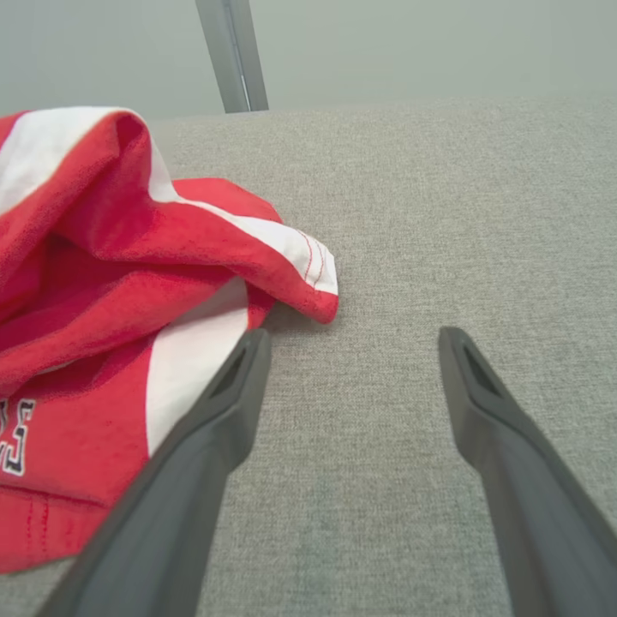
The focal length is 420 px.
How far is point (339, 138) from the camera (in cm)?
30.7
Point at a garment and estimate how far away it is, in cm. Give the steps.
Pixel: (5, 283)
Endpoints: (64, 108), (64, 555)
Span in the image = 555 - 108 = 447 px
Actual span ≈ 14.6 cm
Depth = focal length * actual span / span in the image = 420 * 14.6 / 447 = 13.7 cm
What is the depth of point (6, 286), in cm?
13.6
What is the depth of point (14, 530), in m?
0.130
